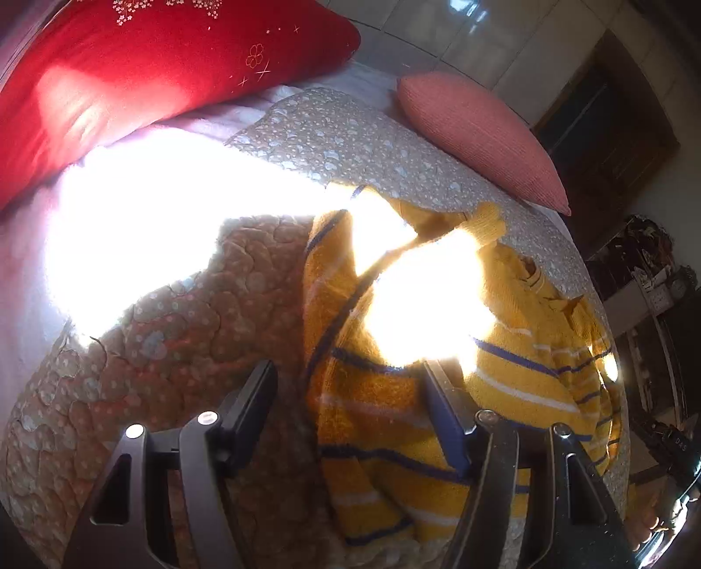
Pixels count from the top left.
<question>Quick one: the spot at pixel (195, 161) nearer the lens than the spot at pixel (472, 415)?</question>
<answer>No</answer>
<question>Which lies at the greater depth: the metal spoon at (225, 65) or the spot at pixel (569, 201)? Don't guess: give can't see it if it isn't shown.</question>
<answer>can't see it</answer>
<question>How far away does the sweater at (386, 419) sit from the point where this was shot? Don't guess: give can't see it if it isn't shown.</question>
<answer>About 113 mm</answer>
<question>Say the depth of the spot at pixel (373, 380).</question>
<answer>About 119 mm</answer>
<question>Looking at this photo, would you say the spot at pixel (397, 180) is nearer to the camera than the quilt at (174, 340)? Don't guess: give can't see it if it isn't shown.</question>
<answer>No</answer>
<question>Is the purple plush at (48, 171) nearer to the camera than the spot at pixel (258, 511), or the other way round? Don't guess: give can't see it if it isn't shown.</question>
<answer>can't see it</answer>
